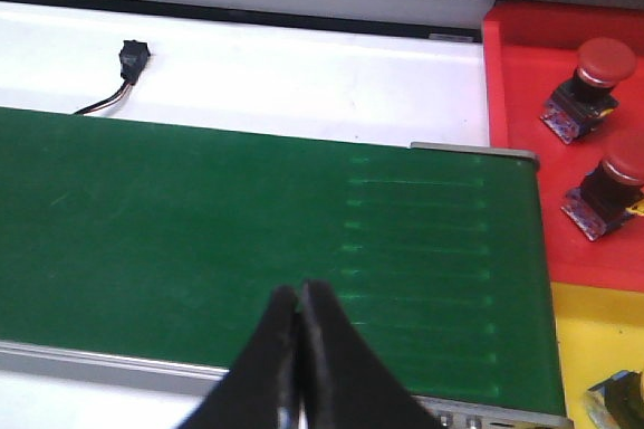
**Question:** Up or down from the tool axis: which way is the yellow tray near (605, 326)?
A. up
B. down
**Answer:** B

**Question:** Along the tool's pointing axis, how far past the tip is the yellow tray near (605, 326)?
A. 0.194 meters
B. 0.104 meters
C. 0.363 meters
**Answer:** A

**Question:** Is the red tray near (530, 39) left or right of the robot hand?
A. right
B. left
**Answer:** A

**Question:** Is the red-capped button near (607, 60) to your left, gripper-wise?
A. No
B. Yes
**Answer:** A

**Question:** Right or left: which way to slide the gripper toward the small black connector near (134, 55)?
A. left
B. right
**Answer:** A

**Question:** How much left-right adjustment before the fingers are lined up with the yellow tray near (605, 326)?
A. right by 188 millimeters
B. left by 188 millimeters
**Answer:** A

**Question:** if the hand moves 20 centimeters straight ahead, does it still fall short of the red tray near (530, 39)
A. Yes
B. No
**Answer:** A

